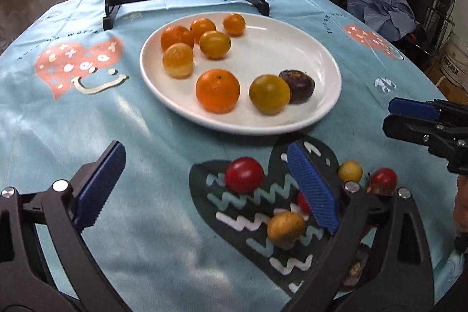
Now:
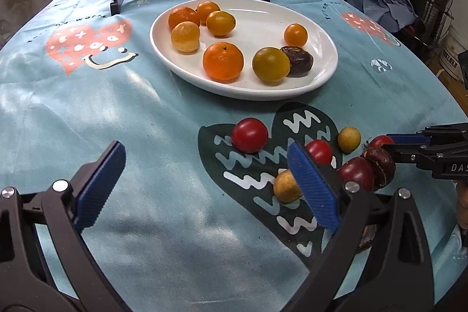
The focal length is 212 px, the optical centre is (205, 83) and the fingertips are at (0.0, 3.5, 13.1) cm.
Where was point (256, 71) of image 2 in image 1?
[253, 100]
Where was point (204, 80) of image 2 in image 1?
[195, 115]
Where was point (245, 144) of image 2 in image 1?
[239, 184]
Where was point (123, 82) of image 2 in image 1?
[112, 110]
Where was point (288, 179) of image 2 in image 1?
[283, 221]
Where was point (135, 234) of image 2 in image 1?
[125, 272]
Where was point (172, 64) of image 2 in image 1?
[161, 96]
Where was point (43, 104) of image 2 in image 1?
[31, 131]
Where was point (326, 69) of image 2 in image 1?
[329, 96]
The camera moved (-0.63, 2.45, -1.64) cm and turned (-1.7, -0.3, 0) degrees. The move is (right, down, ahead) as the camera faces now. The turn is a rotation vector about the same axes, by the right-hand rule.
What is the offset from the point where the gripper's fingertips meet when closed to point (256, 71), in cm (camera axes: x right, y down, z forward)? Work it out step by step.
Same point in image 1: (253, 100)
Lens distortion: small
With the camera's turn undone = (253, 100) rotated by (1.7, 0.3, 0) degrees = (254, 94)
Disparity in y = 94 − 71 = 23 px
Pixels from centre = 94 − 83 = 11 px
Depth = (focal length × move down − pixels from centre × move ahead) ÷ disparity = (212 × 2.45 − 11 × (-1.64)) ÷ 23 = (519.4 − (-18.04)) ÷ 23 = 537.44 ÷ 23 = 23.4 cm
Right of the camera = (x − centre x) × depth ÷ focal length = (256 − 205) × 23.4 ÷ 212 = 5.6 cm
Down from the camera = (y − centre y) × depth ÷ focal length = (71 − 83) × 23.4 ÷ 212 = -1.3 cm
From the fingertips = (right, down, depth) − fingertips = (5.6, -1.3, 23.4) − (0.0, 3.5, 13.1) = (5.6, -4.8, 10.3) cm
Between the fingers? no
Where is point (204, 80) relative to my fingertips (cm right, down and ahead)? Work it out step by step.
Same point in image 1: (195, 115)
Lens distortion: small
With the camera's turn undone = (195, 115) rotated by (1.7, 0.3, 0) degrees = (196, 109)
Disparity in y = 109 − 80 = 29 px
Pixels from centre = 109 − 83 = 26 px
Depth = (focal length × move down − pixels from centre × move ahead) ÷ disparity = (212 × 2.45 − 26 × (-1.64)) ÷ 29 = (519.4 − (-42.64)) ÷ 29 = 562.04 ÷ 29 = 19.4 cm
Right of the camera = (x − centre x) × depth ÷ focal length = (204 − 205) × 19.4 ÷ 212 = -0.1 cm
Down from the camera = (y − centre y) × depth ÷ focal length = (80 − 83) × 19.4 ÷ 212 = -0.3 cm
From the fingertips = (right, down, depth) − fingertips = (-0.1, -0.3, 19.4) − (0.0, 3.5, 13.1) = (-0.1, -3.8, 6.3) cm
Between the fingers? no
